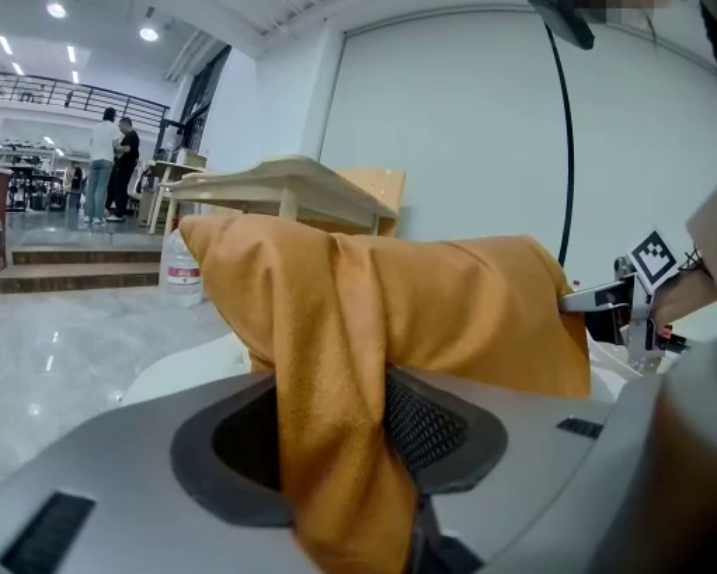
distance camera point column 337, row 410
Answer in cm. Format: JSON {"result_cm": 8.5}
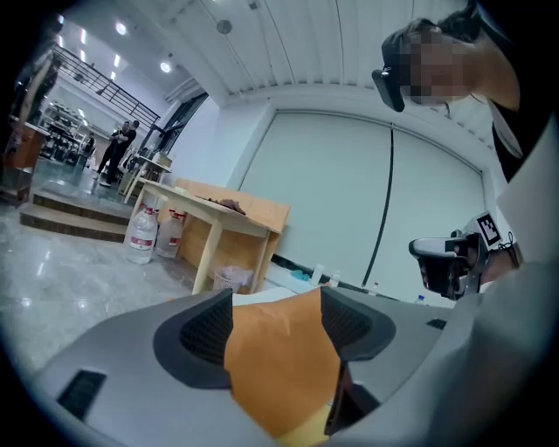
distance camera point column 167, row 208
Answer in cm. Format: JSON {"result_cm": 171.7}
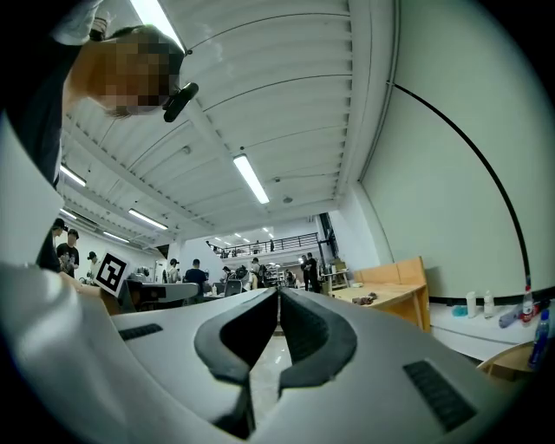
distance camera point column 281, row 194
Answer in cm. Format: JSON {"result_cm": 300.5}
